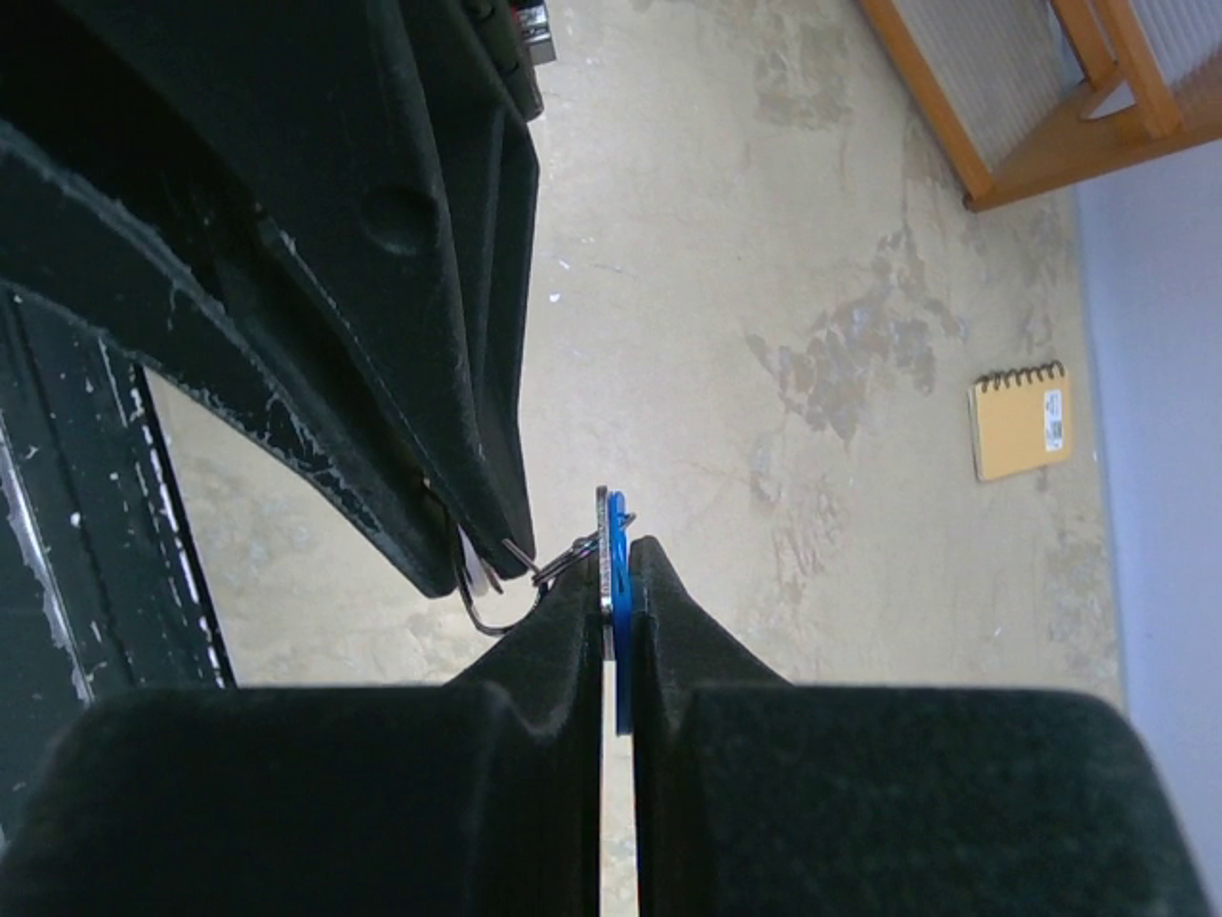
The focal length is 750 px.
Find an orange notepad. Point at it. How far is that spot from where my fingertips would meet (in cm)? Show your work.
Where the fingertips would meet: at (618, 548), depth ≈ 15.0 cm
Orange notepad: at (1020, 409), depth ≈ 61.1 cm
Ahead = object depth - fingertip depth = 61.1 - 15.0 = 46.1 cm
Right of the fingertips ≈ 32.6 cm
Down from the fingertips ≈ -6.4 cm
Straight-line distance = √(ahead² + right² + down²) = √(46.1² + 32.6² + (-6.4)²) = 56.8 cm
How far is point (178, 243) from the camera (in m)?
0.077
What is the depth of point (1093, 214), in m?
0.650
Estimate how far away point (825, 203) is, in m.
0.538
